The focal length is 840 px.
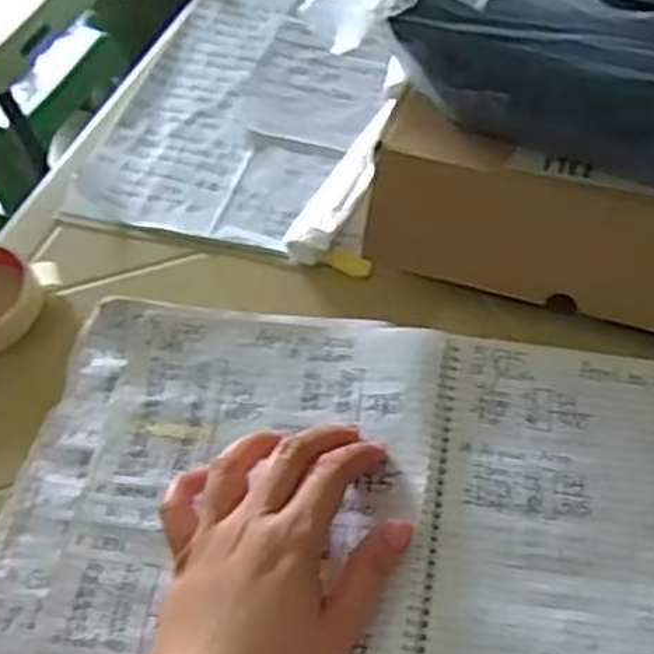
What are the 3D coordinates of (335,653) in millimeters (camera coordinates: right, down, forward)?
(3, 150, 378)

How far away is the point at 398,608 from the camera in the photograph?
0.392m

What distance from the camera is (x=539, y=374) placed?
0.468m

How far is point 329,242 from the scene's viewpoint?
0.546 meters

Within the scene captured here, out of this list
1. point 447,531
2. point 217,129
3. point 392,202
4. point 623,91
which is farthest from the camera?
point 217,129

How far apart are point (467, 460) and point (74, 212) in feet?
1.075

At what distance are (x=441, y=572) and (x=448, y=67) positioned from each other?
0.285 meters

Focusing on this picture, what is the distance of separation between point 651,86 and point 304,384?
0.250m

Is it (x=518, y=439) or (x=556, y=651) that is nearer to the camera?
(x=556, y=651)

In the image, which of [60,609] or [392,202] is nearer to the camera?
[60,609]

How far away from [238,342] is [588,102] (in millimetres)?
240

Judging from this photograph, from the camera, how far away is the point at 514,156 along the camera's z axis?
19.94 inches

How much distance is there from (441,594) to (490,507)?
0.053 metres

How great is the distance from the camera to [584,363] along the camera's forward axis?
18.59 inches

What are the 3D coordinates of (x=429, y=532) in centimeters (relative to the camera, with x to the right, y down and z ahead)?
(5.1, 10.4, 41.5)

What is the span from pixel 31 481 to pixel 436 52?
0.330m

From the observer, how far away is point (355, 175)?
57.1 centimetres

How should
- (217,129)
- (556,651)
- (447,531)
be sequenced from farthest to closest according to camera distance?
(217,129) → (447,531) → (556,651)

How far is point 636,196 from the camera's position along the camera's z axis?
1.566 feet

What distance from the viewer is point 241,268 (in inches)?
22.15

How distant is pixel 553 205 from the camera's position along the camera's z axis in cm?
49.7

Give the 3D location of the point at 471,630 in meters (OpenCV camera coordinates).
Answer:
(0.068, 0.145, 0.387)
